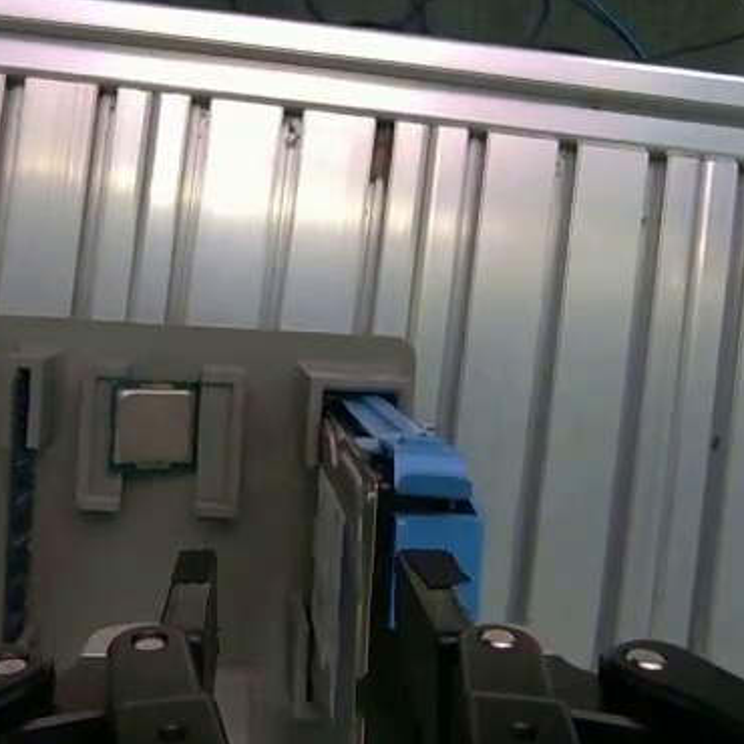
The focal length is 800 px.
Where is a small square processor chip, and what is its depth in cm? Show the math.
Pixel: (155, 425)
Edges: (152, 469), (155, 385)
Apparent span = sqrt((155 - 152)**2 + (469 - 385)**2) = 84 px
Physical span ~ 3.4 cm
Distance from the camera = focal length * physical span / apparent span = 800 * 3.4 / 84 = 32.4 cm
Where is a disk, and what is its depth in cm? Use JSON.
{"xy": [350, 531], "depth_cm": 20.8}
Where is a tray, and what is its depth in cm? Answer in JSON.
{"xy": [228, 358], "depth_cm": 33.0}
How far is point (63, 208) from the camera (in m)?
0.340
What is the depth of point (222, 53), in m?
0.351
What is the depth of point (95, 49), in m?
0.345
